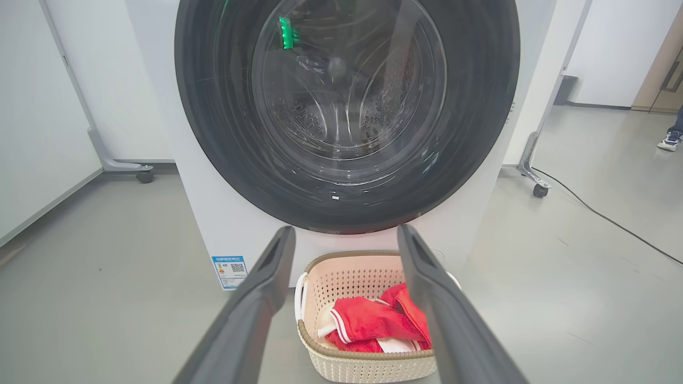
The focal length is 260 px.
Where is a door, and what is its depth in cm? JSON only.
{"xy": [214, 133], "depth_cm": 36.1}
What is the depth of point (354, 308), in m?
0.462
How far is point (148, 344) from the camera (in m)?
0.479
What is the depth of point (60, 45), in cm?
72.0
